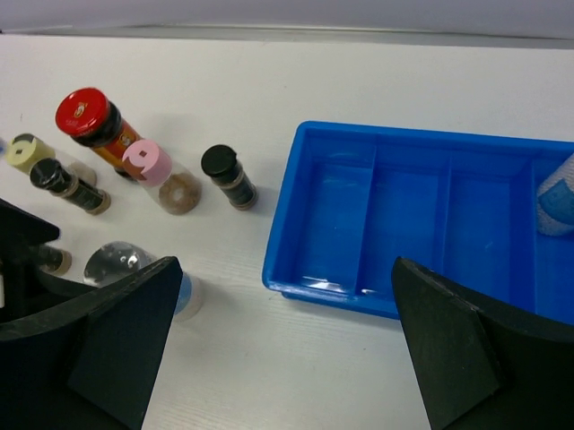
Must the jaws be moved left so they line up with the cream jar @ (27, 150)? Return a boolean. True
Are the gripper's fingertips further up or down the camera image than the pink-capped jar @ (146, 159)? The gripper's fingertips are further down in the camera image.
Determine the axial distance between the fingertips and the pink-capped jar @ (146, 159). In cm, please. In the pointing direction, the distance still to close between the jaws and the pink-capped jar @ (146, 159) is 22.6 centimeters.
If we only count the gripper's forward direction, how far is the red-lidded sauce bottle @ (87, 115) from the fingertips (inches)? For the fingertips to be even with the red-lidded sauce bottle @ (87, 115), the arm must advance 10.6 inches.
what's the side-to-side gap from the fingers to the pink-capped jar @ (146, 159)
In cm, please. The horizontal offset in the image from the tool tip to the pink-capped jar @ (146, 159) is 15.8 centimeters left.
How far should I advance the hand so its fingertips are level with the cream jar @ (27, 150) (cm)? The along-axis distance from the fingertips to the cream jar @ (27, 150) works out to 26.4 centimeters.
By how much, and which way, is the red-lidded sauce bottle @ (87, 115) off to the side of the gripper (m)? For the fingers to line up with the red-lidded sauce bottle @ (87, 115), the hand should shift 0.230 meters left.
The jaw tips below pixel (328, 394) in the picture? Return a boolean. False.
